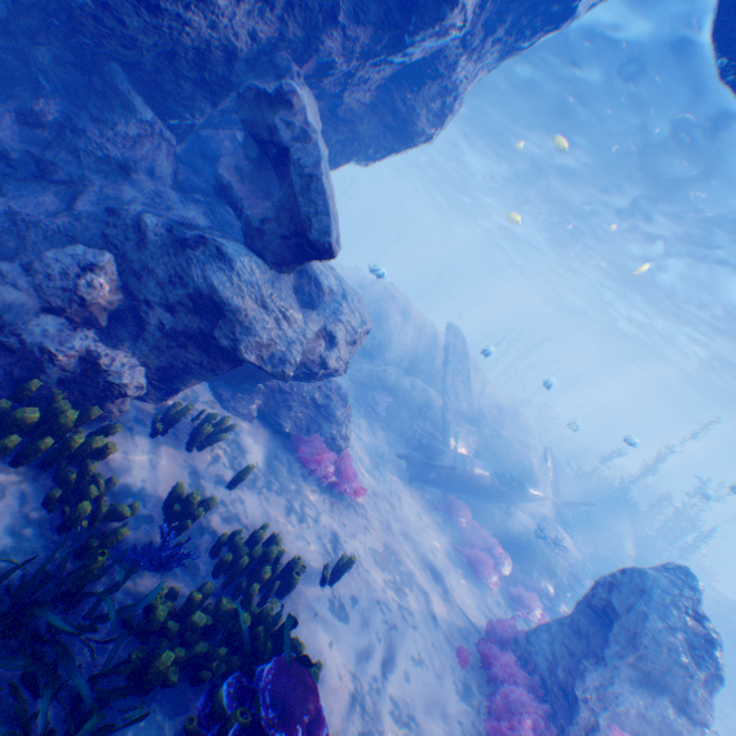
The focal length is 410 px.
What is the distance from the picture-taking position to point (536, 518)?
15.8 m

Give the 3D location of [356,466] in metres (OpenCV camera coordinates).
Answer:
(-0.33, 2.76, 11.41)

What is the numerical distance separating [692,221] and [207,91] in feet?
59.5

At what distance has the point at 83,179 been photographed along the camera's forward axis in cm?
602

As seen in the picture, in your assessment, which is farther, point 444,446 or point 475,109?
point 475,109

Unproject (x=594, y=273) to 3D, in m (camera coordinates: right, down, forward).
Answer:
(16.26, -6.71, 30.36)

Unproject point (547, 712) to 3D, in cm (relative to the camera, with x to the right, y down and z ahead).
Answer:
(304, 583, 684)

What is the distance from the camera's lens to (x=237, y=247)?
591cm

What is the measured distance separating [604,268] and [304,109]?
90.5ft

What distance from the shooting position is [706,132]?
12.4m

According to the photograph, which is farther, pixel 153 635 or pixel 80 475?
pixel 80 475

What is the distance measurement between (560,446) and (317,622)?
109 feet

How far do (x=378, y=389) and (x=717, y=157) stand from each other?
1289cm

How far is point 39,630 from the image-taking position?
3.56 metres

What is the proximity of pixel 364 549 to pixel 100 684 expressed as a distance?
16.1 ft

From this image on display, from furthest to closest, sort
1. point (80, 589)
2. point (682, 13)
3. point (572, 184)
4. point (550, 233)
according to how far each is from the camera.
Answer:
point (550, 233) > point (572, 184) > point (682, 13) > point (80, 589)

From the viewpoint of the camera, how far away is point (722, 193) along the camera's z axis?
46.0 ft

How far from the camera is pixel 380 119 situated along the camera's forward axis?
9.20 m

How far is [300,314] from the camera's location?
673 centimetres

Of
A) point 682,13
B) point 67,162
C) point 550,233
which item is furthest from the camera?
point 550,233

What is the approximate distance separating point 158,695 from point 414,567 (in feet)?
19.9

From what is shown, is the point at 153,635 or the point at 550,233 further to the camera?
the point at 550,233

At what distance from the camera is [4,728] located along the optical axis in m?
2.76
